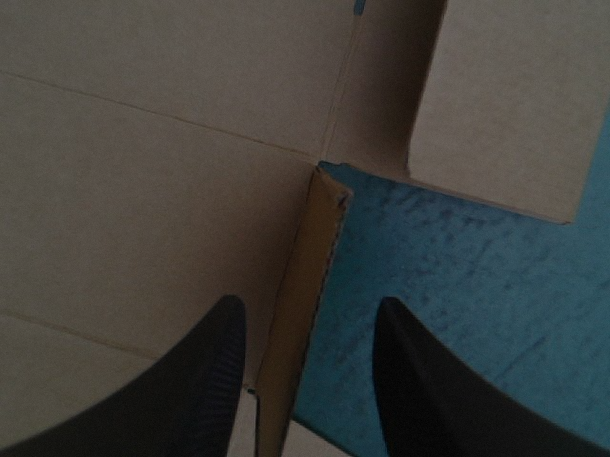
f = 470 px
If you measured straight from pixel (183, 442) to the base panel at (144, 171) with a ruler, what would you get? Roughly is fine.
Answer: 6 in
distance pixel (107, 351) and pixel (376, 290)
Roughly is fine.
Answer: 5 in
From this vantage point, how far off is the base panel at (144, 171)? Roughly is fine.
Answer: 8 in
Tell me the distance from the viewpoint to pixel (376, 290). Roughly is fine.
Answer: 8 in
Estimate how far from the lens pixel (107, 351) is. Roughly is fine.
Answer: 8 in
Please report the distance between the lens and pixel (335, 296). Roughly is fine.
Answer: 8 in
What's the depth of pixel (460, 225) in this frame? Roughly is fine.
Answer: 7 in
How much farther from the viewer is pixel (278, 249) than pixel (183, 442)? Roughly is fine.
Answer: 5 in
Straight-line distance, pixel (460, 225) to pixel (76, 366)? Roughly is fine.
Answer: 7 in
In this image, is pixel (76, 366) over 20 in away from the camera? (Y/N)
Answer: N
